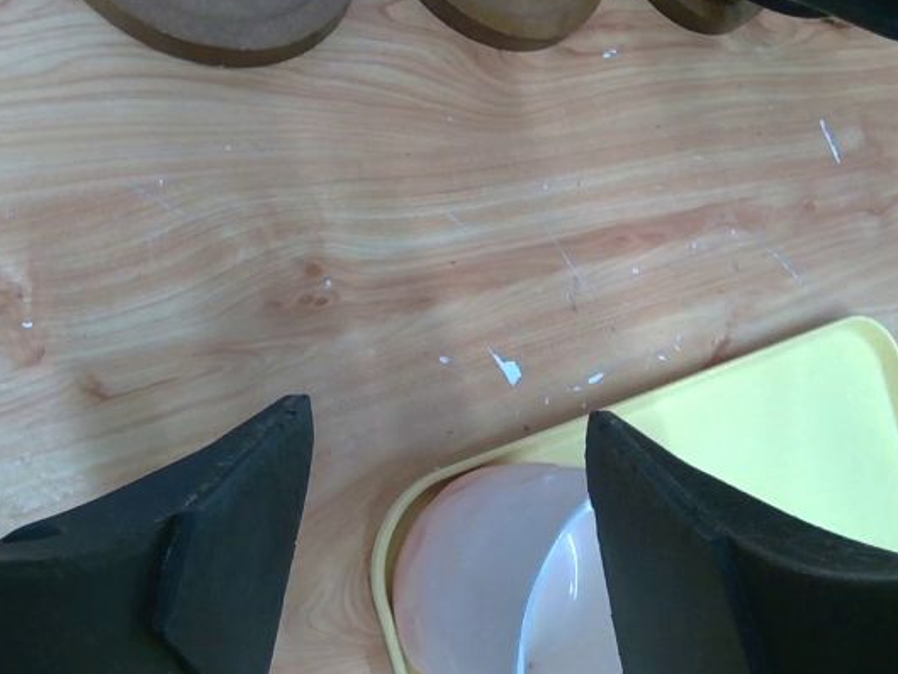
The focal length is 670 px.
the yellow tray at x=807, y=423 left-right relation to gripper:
right
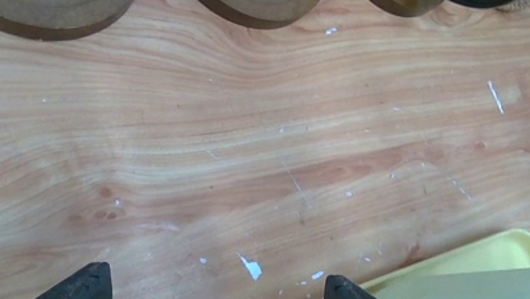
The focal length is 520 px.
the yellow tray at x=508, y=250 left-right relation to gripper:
right
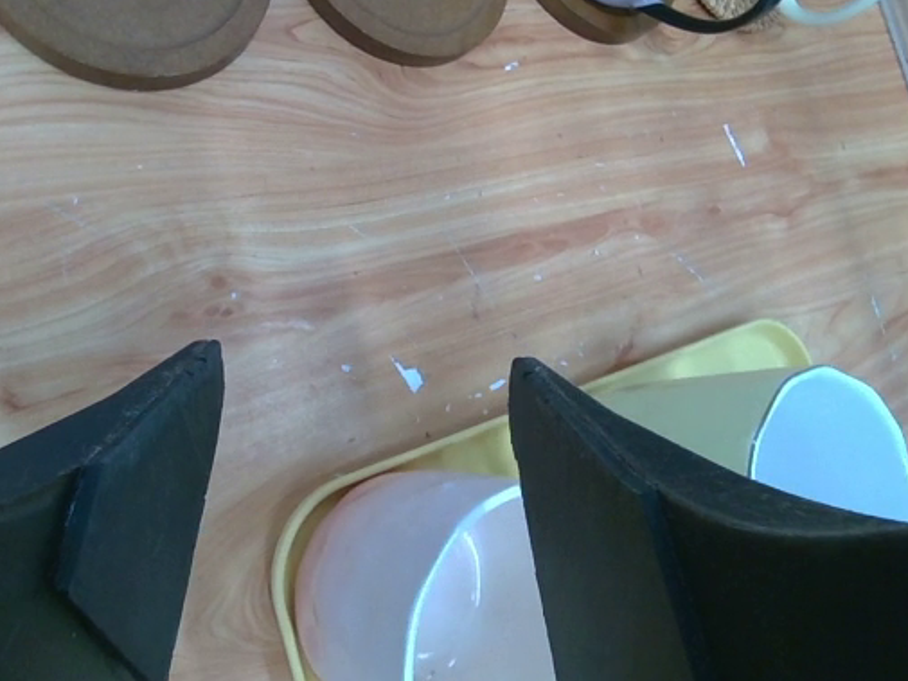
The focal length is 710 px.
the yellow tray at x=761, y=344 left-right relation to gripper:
right
